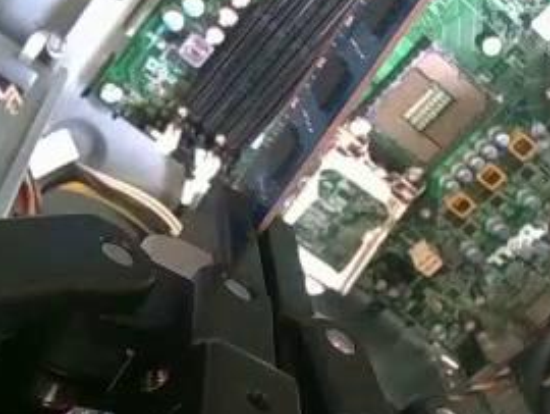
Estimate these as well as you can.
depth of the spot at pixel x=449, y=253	39.6 centimeters
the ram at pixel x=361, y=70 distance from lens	14.4 centimeters
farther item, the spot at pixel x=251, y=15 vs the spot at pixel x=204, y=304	The spot at pixel x=251, y=15
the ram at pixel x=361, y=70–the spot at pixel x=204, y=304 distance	5.6 centimeters
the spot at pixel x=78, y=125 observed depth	36.3 centimeters
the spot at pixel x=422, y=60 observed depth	34.8 centimeters
